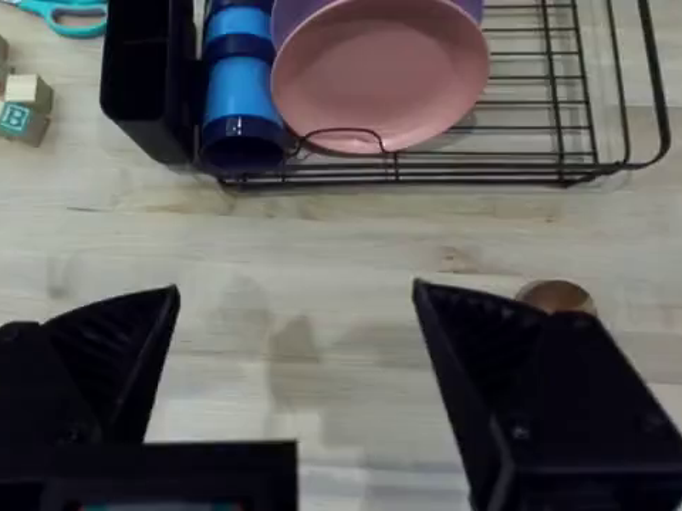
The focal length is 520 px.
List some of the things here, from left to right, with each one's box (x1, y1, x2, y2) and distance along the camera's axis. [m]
wooden letter block: [4, 74, 53, 114], 0.516 m
black plastic container: [99, 0, 202, 165], 0.449 m
blue cup: [200, 0, 287, 173], 0.429 m
black wire dish rack: [216, 0, 671, 190], 0.529 m
pink plate: [271, 0, 489, 153], 0.435 m
brown round object: [516, 280, 597, 317], 0.466 m

